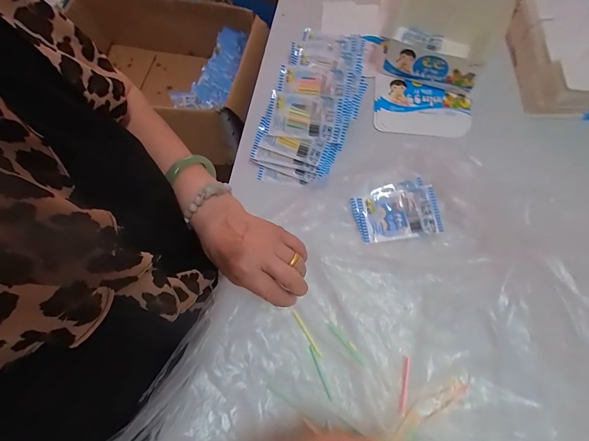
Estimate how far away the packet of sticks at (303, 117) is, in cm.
45.2
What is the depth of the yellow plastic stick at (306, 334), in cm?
39.4
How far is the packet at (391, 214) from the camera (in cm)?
43.1
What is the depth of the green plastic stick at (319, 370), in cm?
37.9
